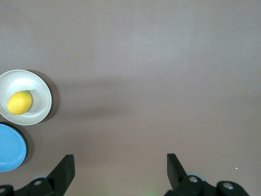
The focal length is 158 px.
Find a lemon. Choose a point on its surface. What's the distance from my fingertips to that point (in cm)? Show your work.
Where the fingertips would meet: at (121, 156), depth ≈ 16.4 cm
Lemon: at (19, 102), depth ≈ 51.6 cm
Ahead = object depth - fingertip depth = 51.6 - 16.4 = 35.2 cm
Right of the fingertips ≈ -35.8 cm
Down from the fingertips ≈ -4.8 cm
Distance = sqrt(ahead^2 + right^2 + down^2) = sqrt(35.2^2 + (-35.8)^2 + (-4.8)^2) = 50.4 cm
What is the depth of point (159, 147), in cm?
63.1
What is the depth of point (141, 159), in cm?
64.0
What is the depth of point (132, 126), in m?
0.607
